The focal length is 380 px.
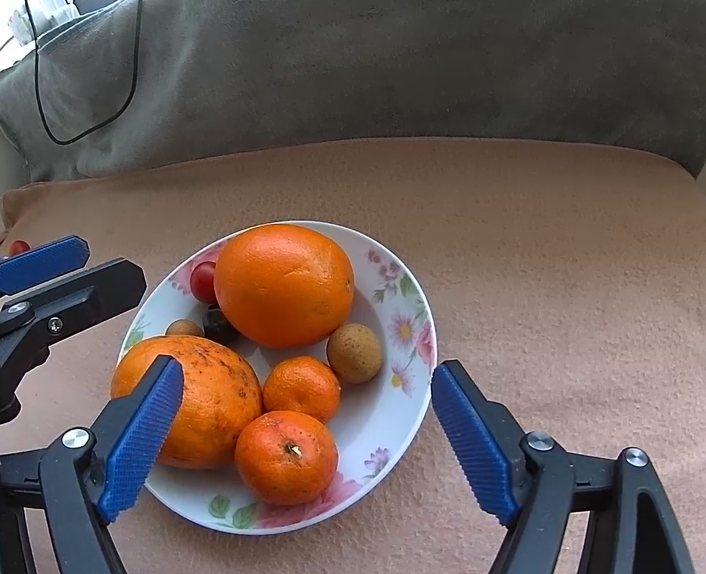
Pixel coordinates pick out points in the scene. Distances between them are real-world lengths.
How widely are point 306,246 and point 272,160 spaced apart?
0.552ft

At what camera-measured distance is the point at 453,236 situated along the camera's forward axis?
237mm

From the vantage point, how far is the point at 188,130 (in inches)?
11.09

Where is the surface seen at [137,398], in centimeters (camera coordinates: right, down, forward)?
(-5.6, 3.1, 8.5)

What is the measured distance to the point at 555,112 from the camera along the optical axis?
0.786 ft

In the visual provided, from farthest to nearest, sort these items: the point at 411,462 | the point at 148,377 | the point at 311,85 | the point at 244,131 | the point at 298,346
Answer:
the point at 244,131 → the point at 311,85 → the point at 298,346 → the point at 411,462 → the point at 148,377

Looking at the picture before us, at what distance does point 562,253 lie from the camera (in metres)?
0.215

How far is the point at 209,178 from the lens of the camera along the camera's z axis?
1.058ft

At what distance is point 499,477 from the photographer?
72 millimetres

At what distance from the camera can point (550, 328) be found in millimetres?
191

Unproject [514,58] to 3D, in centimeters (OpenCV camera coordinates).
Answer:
(11.8, -15.4, 21.0)

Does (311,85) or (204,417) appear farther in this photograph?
(311,85)

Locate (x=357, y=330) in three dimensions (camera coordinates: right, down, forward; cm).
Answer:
(0.2, 2.0, 17.7)

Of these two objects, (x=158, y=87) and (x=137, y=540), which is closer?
(x=137, y=540)

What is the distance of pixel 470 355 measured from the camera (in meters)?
0.192

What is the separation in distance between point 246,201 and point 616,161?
313 mm

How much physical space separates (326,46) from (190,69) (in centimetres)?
10.9

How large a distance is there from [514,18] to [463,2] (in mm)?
36

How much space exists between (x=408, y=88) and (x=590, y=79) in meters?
0.143

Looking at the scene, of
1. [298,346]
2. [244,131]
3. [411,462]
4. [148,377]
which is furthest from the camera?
[244,131]

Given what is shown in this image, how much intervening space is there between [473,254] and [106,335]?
26.9cm

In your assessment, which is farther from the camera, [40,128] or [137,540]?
[40,128]

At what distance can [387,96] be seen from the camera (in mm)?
255
